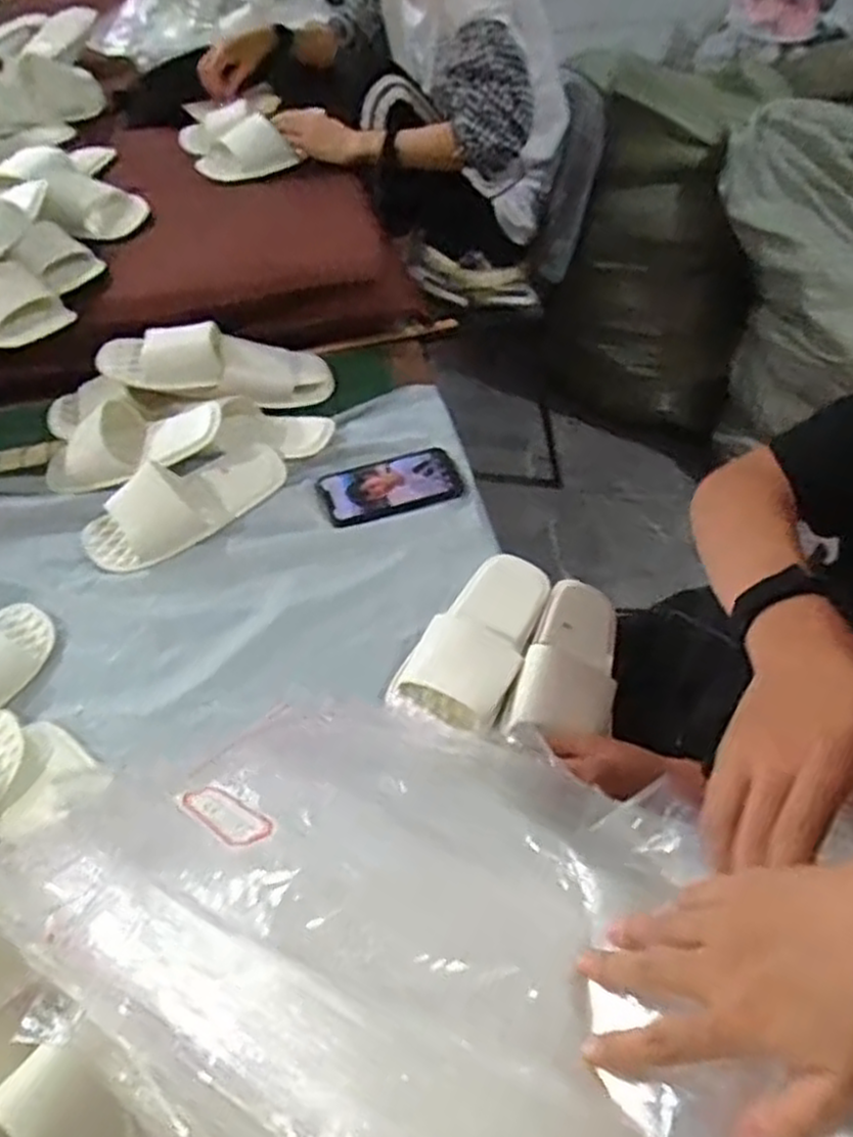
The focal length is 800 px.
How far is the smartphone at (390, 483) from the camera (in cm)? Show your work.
Edge pixels: (323, 506), (458, 470)
True size across the line of sight ≈ 16.1 cm
Apparent size = √((458 − 323)² + (506 − 470)²) = 140 px
Distance from the camera = focal length × true size / apparent size = 800 × 16.1 / 140 = 92.0 cm
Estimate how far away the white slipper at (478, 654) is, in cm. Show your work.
Edge pixels: (510, 555), (433, 718)
True size across the line of sight ≈ 17.8 cm
Apparent size = √((510 − 433)² + (718 − 555)²) = 180 px
Distance from the camera = focal length × true size / apparent size = 800 × 17.8 / 180 = 79.1 cm
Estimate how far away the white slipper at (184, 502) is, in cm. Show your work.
Edge pixels: (85, 552), (274, 451)
True size across the line of sight ≈ 23.9 cm
Apparent size = √((274 − 85)² + (552 − 451)²) = 214 px
Distance from the camera = focal length × true size / apparent size = 800 × 23.9 / 214 = 89.3 cm
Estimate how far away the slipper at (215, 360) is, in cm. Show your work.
Edge pixels: (103, 345), (335, 379)
True size across the line of sight ≈ 28.9 cm
Apparent size = √((335 − 103)² + (379 − 345)²) = 234 px
Distance from the camera = focal length × true size / apparent size = 800 × 28.9 / 234 = 98.8 cm
